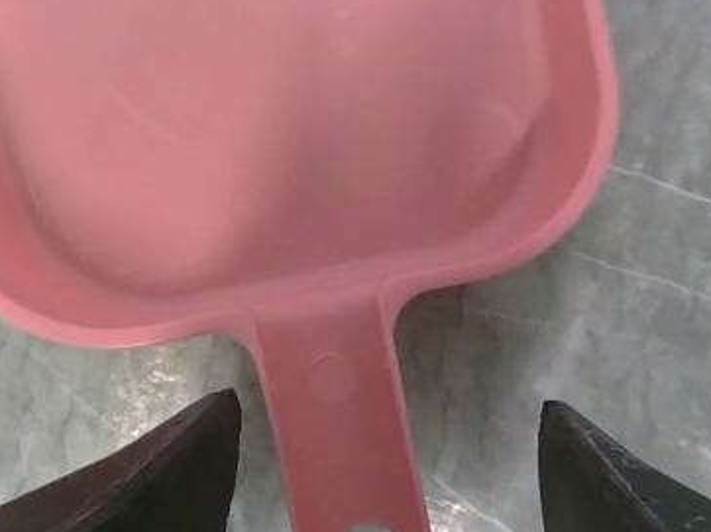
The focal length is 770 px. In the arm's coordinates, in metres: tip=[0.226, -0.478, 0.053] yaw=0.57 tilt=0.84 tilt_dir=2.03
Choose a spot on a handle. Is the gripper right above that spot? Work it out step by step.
Handle: pixel (328, 366)
Spot straight below the gripper: (389, 414)
Offset right in the picture ≈ -0.011 m
Offset up in the picture ≈ 0.009 m
Picture right, in the arm's axes = (cos(yaw), sin(yaw)) = (cos(0.57), sin(0.57)) = (0.842, 0.540)
Picture up, in the arm's axes = (-sin(yaw), cos(yaw)) = (-0.540, 0.842)
Move = offset right × picture right + offset up × picture up = -0.011 × (0.842, 0.540) + 0.009 × (-0.540, 0.842) = (-0.014, 0.002) m
Goal = tip + move = (0.226, -0.478) + (-0.014, 0.002) = (0.212, -0.476) m
Distance to move = √((-0.014)² + 0.002²) = 0.014 m
Lined up (within 0.02 m)? 0.014 < 0.02, so yes
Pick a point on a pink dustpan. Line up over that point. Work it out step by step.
Pink dustpan: pixel (254, 93)
Spot straight below the gripper: (389, 414)
Offset right in the picture ≈ -0.028 m
Offset up in the picture ≈ 0.068 m
Picture right, in the arm's axes = (cos(yaw), sin(yaw)) = (cos(0.57), sin(0.57)) = (0.842, 0.540)
Picture up, in the arm's axes = (-sin(yaw), cos(yaw)) = (-0.540, 0.842)
Move = offset right × picture right + offset up × picture up = -0.028 × (0.842, 0.540) + 0.068 × (-0.540, 0.842) = (-0.060, 0.042) m
Goal = tip + move = (0.226, -0.478) + (-0.060, 0.042) = (0.166, -0.436) m
Distance to move = √((-0.060)² + 0.042²) = 0.073 m
Already lined up (within 0.02 m)? 0.073 ≥ 0.02, so no
